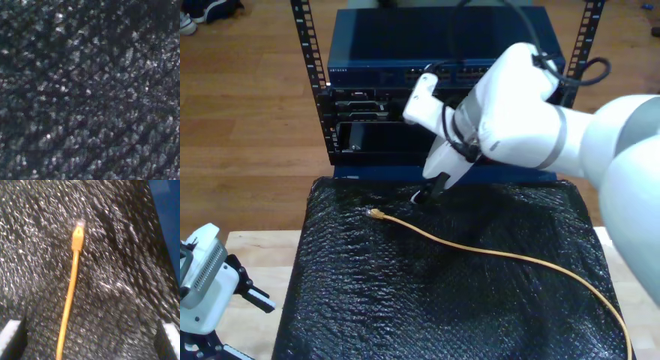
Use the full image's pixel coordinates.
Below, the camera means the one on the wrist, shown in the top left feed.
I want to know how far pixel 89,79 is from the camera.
11.7 inches

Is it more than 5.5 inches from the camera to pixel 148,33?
yes

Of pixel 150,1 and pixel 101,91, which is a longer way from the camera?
pixel 150,1

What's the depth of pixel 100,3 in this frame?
13.0 inches

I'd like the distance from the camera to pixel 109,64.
12.1 inches

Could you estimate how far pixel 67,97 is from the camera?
11.4 inches

